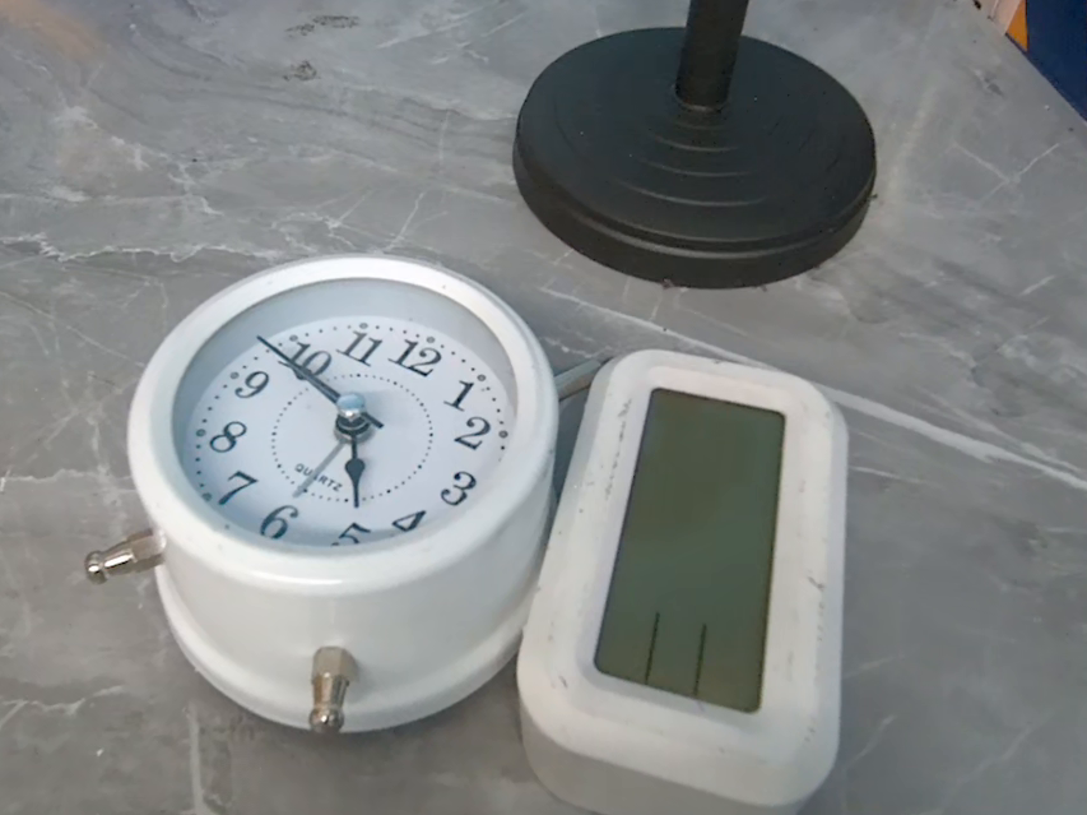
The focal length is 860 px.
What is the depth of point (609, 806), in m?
0.156
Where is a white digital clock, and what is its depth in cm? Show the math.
Position in the image: (686, 594)
Endpoints: (546, 555), (841, 635)
Span in the image = √((841 − 546)² + (635 − 555)²) = 306 px
Physical span ≈ 5.4 cm
Depth = focal length × physical span ÷ span in the image = 860 × 5.4 ÷ 306 = 15.2 cm
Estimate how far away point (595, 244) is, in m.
0.252
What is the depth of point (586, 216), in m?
0.252
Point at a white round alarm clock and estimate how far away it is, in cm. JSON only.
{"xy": [348, 486], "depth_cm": 15.9}
